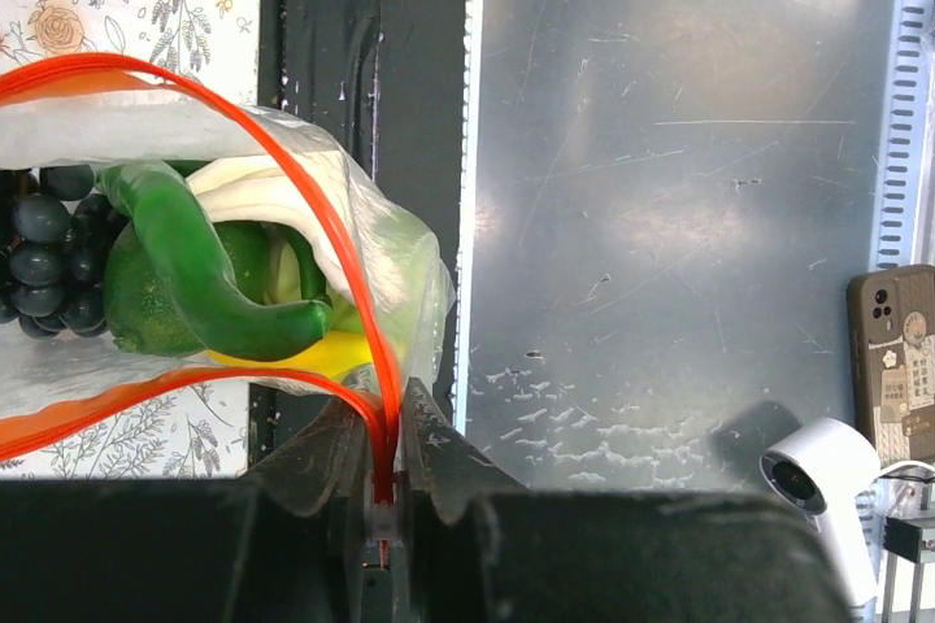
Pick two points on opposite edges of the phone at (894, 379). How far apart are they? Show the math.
Actual size ~ 15.4 cm
Edge pixels: (894, 268), (894, 461)
Size in the image = 461 - 268 = 193 px
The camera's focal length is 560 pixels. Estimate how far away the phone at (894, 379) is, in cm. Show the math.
Distance = focal length * actual size / size in the image = 560 * 15.4 / 193 = 44.7 cm
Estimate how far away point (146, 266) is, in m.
0.216
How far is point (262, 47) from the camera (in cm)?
34.6
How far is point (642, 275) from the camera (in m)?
0.403
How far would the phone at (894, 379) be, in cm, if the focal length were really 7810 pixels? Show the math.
Distance = focal length * actual size / size in the image = 7810 * 15.4 / 193 = 623.2 cm
